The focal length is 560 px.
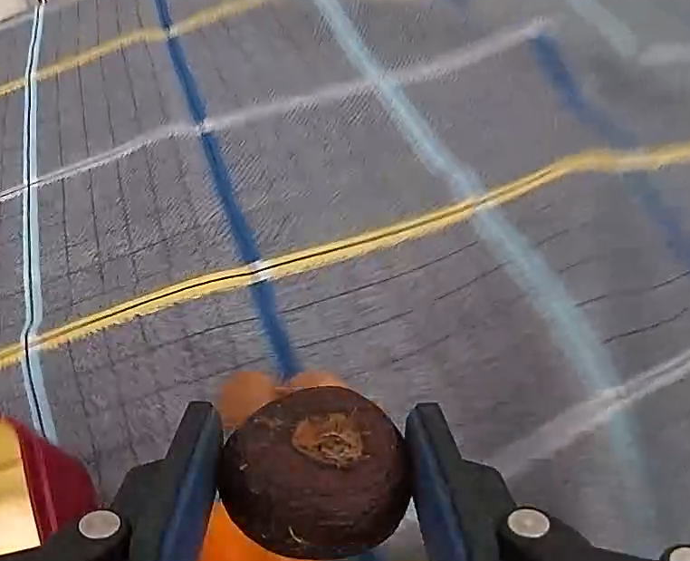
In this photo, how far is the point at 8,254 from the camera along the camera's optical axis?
24.3 centimetres

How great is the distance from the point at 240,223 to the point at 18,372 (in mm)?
120

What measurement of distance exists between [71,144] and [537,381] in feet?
0.884

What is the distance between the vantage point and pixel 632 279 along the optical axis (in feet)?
0.764

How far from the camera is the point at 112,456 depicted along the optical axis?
19.1 centimetres

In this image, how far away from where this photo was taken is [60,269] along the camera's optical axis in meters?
0.237

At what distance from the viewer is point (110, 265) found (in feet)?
0.783

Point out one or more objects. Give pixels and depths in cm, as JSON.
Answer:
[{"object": "dark brown round fruit", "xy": [314, 481], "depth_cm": 9.4}]

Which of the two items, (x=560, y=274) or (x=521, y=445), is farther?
(x=560, y=274)

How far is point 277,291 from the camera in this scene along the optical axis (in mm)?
230

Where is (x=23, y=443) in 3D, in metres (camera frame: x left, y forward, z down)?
(0.097, 0.145, 0.050)

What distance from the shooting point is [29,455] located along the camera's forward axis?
0.471 ft

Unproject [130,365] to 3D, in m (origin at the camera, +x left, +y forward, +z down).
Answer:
(0.085, 0.210, 0.034)

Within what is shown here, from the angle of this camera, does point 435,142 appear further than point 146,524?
Yes

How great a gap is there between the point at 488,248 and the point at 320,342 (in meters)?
0.086

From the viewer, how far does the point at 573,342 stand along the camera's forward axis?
0.217 m

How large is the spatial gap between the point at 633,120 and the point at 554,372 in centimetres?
17.6

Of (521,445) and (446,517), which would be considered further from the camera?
(521,445)
